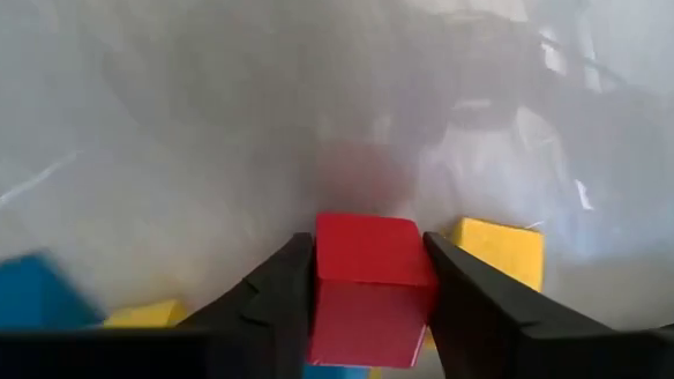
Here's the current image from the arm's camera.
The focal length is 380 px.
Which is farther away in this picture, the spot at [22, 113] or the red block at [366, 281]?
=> the spot at [22, 113]
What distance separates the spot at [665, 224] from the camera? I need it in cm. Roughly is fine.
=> 13 centimetres
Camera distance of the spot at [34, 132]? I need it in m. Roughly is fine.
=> 0.11 metres
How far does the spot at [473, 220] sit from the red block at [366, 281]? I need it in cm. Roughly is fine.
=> 6 centimetres
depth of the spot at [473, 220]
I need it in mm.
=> 126 millimetres
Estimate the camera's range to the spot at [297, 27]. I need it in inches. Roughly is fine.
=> 4 inches
